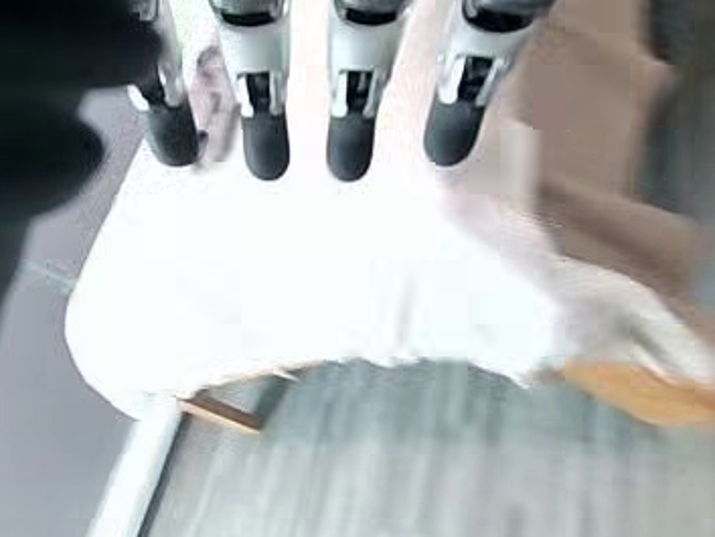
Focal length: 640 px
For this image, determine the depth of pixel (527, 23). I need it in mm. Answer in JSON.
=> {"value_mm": 128}
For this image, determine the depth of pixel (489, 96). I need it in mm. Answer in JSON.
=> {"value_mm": 148}
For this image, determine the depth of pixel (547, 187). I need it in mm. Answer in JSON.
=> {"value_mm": 475}
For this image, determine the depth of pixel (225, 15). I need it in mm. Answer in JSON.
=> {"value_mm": 134}
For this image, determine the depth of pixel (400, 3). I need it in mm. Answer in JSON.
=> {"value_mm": 129}
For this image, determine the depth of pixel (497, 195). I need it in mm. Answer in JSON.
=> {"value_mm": 433}
